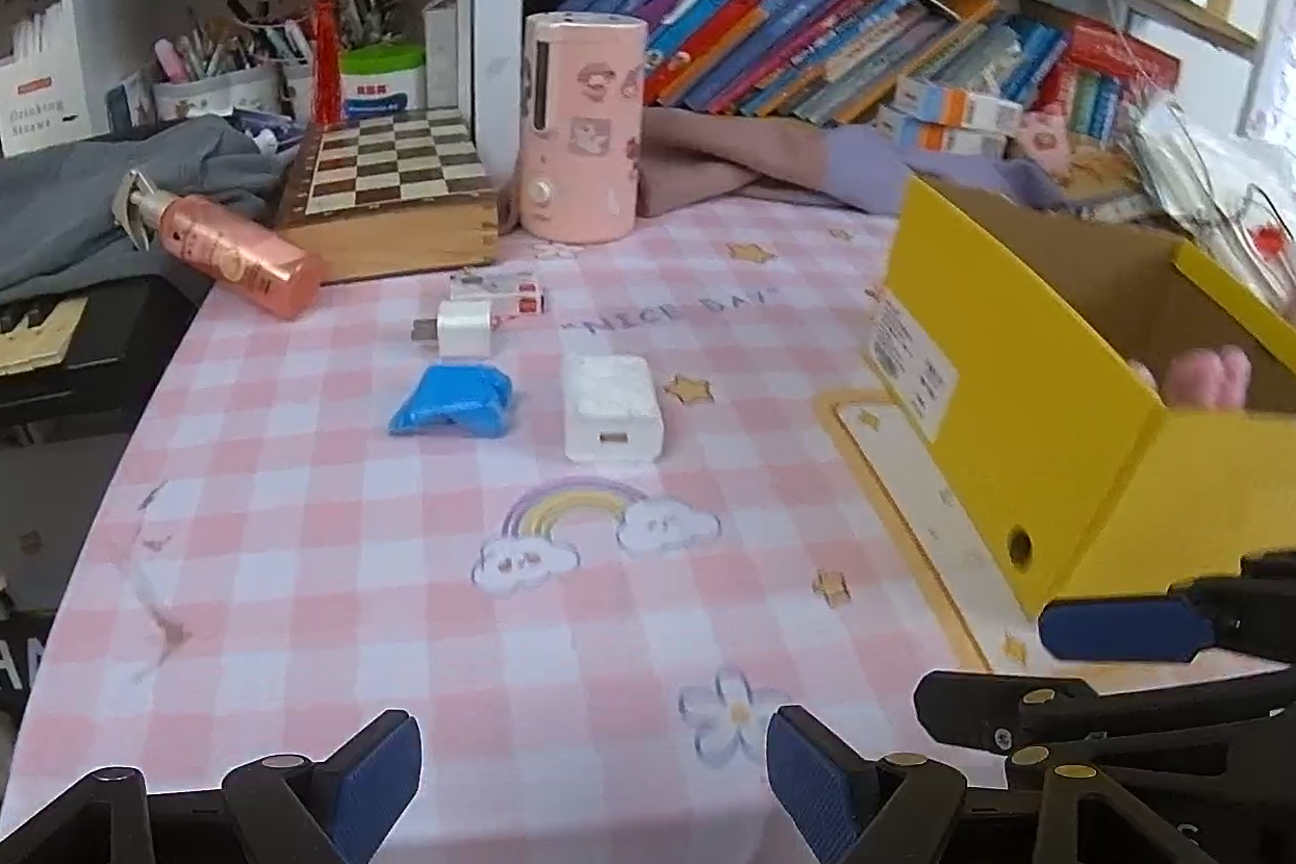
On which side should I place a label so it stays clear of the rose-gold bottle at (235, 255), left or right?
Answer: Right.
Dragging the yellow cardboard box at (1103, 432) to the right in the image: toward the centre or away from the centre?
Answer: Away from the centre.
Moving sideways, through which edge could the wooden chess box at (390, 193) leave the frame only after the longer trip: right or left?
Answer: Right.
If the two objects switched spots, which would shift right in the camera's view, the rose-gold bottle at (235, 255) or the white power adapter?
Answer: The rose-gold bottle.
